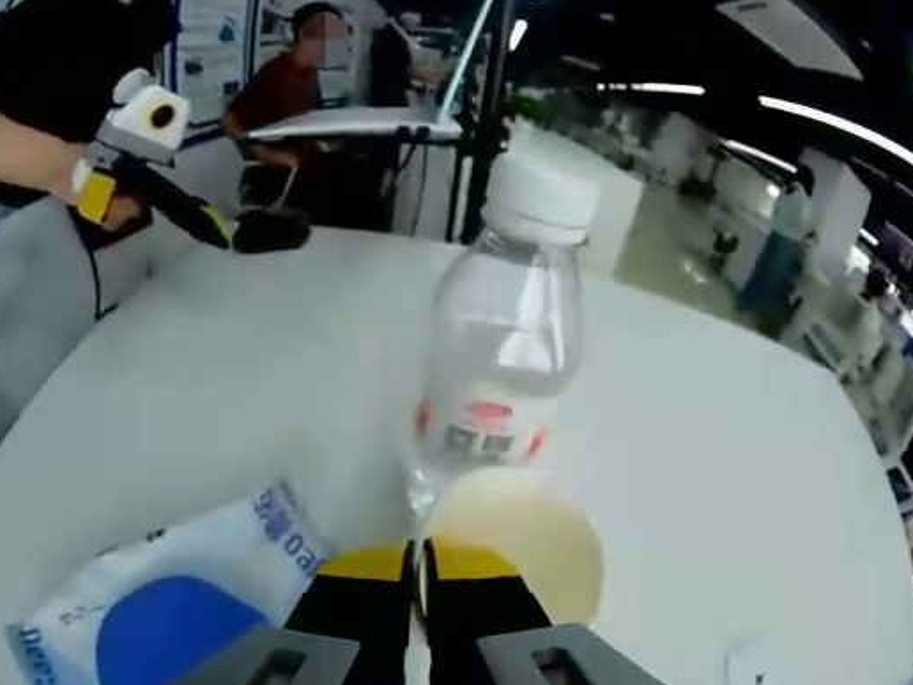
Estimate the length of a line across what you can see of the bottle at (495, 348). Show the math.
Real span ≈ 5.0 cm
Edges: (430, 339), (577, 361)
Span in the image = √((577 - 430)² + (361 - 339)²) = 149 px
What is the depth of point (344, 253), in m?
0.42
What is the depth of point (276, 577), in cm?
15.5
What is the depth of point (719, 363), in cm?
34.8
